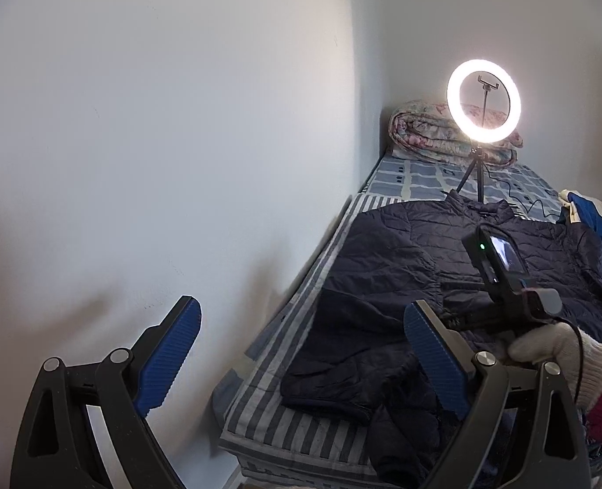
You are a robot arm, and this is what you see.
straight-line distance the surface at (307,397) to the surface at (419,225) (cm) = 48
pixel of the bed = (299,428)
more distant of the white wall near (145,125) / the surface at (358,61) = surface at (358,61)
the surface at (433,417) observed depth (cm) = 23
sensor-to-rolled floral quilt distance (cm) = 119
